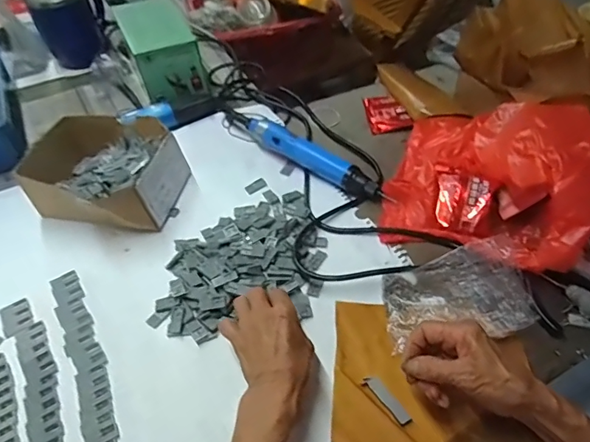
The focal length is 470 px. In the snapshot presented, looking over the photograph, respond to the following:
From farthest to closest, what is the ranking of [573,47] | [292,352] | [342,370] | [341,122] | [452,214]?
[341,122] > [573,47] > [452,214] > [342,370] > [292,352]

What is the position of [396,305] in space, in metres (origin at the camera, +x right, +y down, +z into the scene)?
(0.114, 0.094, 0.507)

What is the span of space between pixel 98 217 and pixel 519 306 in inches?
19.25

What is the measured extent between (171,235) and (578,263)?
49.2 cm

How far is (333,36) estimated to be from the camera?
123.8 centimetres

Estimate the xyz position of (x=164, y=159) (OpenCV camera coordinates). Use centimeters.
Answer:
(-15.9, -7.5, 62.1)

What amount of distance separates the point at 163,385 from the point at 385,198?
1.137 feet

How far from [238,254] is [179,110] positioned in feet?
1.021

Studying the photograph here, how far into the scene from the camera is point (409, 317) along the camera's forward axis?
1.610 ft

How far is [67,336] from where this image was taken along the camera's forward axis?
519 mm

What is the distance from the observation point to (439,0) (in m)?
1.372

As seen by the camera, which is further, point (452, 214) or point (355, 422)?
point (452, 214)

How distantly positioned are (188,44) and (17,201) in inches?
12.88

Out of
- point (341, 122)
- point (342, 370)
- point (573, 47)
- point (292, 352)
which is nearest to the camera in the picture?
point (292, 352)

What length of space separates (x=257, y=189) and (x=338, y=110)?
21.5 centimetres

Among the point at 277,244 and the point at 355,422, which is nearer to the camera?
the point at 355,422

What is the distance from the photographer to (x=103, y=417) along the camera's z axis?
0.453 meters

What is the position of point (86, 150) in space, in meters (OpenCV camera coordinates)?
(-0.277, -0.092, 0.687)

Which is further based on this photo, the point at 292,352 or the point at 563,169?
the point at 563,169

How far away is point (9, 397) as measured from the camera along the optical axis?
0.477m

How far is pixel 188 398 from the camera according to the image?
0.461 m

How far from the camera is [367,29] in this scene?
1.537 metres

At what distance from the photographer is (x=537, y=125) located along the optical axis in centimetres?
52.2
